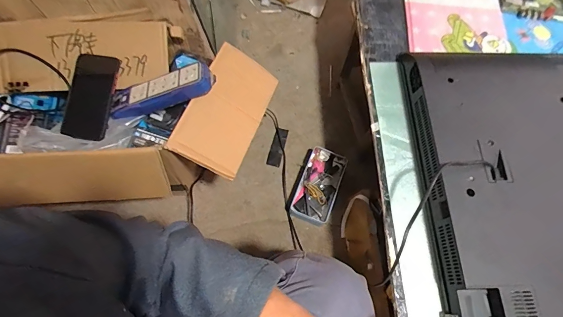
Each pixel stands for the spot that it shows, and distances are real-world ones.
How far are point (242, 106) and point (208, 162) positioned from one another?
130 millimetres

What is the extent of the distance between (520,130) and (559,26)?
0.349 meters

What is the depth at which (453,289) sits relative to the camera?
461 mm

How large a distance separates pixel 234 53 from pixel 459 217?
0.481 m

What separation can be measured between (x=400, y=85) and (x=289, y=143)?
0.347 m

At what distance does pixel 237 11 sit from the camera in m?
1.021

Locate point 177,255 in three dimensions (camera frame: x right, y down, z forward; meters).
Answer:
(-0.107, 0.100, 0.332)

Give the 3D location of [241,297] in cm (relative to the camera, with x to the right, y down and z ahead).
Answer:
(-3.8, 13.2, 30.4)

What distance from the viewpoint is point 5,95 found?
598 mm

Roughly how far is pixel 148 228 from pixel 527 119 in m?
0.595

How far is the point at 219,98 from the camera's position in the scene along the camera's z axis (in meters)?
0.594

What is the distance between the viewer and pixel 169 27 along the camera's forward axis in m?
0.632

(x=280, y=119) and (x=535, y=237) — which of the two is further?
(x=280, y=119)

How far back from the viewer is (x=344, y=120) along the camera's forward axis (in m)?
0.892

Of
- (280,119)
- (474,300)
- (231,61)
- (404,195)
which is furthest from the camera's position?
(280,119)

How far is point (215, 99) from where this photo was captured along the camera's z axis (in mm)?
591

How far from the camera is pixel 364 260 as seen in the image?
2.301ft

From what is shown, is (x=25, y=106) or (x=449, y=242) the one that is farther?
(x=25, y=106)

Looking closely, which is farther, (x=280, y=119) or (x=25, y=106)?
(x=280, y=119)

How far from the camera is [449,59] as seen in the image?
0.597 metres

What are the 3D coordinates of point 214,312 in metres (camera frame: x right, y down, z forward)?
(-0.064, 0.146, 0.306)

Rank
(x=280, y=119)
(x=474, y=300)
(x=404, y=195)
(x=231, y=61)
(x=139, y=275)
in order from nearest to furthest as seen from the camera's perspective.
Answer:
(x=139, y=275)
(x=474, y=300)
(x=404, y=195)
(x=231, y=61)
(x=280, y=119)

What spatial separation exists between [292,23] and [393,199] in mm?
720
